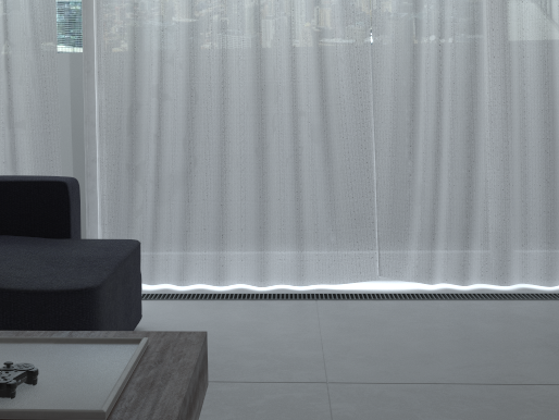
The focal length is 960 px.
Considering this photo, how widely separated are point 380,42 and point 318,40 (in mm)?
250

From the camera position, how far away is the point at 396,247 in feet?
12.9

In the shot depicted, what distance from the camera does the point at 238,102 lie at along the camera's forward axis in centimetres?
391

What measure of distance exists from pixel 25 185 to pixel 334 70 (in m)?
1.33

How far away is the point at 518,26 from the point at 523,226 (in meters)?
0.79

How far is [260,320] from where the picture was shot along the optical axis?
3.43 meters

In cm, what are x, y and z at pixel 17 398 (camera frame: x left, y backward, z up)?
(38, -142, -28)

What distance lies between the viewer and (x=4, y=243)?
3099 mm

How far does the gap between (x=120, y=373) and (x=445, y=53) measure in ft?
8.59

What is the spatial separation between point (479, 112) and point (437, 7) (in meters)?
0.45

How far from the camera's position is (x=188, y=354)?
169 cm

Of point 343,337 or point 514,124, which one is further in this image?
point 514,124

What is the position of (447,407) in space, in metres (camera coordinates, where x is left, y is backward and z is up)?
(-0.41, -2.51, -0.48)

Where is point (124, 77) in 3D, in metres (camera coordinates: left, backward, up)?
(0.64, -3.89, 0.54)

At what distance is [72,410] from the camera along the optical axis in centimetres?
135

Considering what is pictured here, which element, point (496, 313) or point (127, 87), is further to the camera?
point (127, 87)

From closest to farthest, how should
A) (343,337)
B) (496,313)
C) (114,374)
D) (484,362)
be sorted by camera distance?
(114,374), (484,362), (343,337), (496,313)

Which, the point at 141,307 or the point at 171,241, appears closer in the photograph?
the point at 141,307

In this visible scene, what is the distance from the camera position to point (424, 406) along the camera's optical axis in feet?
8.26

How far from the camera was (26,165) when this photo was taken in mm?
3962

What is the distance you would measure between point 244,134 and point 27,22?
3.38 feet

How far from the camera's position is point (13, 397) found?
1.43 meters

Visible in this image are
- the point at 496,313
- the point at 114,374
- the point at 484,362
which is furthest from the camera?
the point at 496,313
